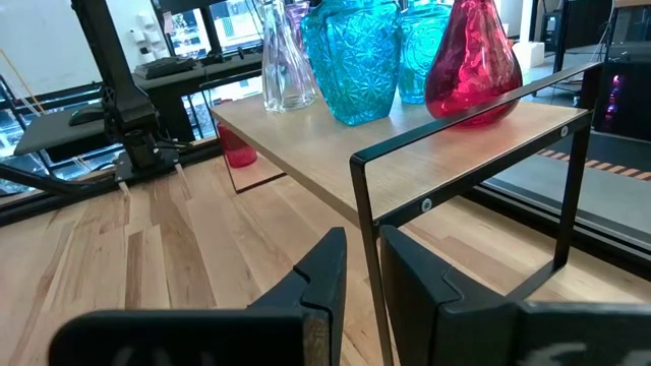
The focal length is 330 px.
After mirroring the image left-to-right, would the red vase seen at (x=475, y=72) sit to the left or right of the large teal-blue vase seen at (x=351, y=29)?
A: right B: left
B
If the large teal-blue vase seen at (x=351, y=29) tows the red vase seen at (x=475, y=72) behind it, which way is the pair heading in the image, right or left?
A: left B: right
A
